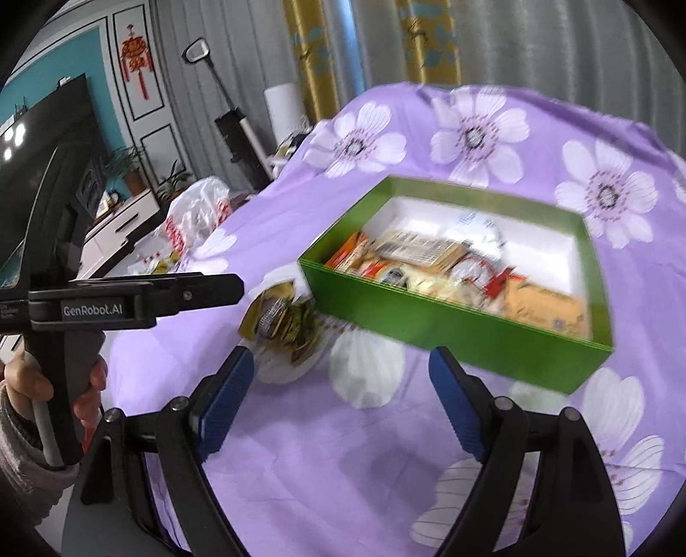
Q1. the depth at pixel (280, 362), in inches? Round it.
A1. 9 inches from the camera.

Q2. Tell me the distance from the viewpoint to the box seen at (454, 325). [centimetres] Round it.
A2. The box seen at (454, 325) sits about 17 centimetres away.

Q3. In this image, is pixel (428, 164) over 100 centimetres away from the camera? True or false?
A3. false

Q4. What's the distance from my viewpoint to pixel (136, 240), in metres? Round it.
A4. 1.48 metres.

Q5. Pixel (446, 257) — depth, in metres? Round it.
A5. I'd estimate 0.24 metres.

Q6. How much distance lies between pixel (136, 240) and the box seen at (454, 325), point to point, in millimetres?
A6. I'd say 2100 millimetres.

